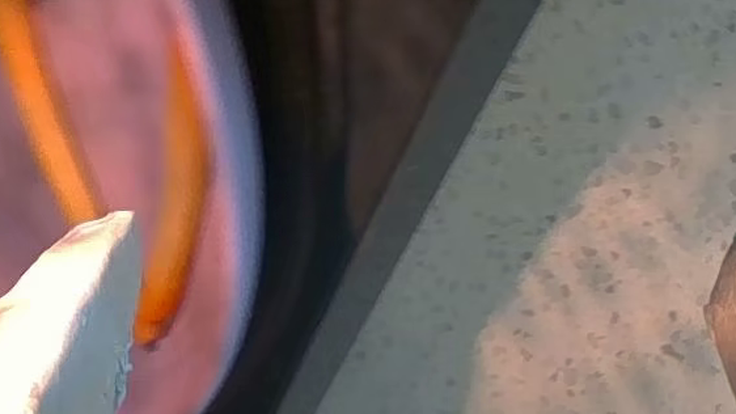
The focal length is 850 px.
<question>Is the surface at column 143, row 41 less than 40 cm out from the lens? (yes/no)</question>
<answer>yes</answer>
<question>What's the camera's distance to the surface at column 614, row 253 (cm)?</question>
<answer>19 cm</answer>
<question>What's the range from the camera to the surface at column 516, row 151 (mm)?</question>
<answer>196 mm</answer>
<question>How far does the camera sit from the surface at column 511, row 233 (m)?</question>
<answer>0.20 m</answer>
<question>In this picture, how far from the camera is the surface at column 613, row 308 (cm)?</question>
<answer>20 cm</answer>
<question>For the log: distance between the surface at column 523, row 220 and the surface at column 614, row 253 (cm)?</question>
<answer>2 cm</answer>
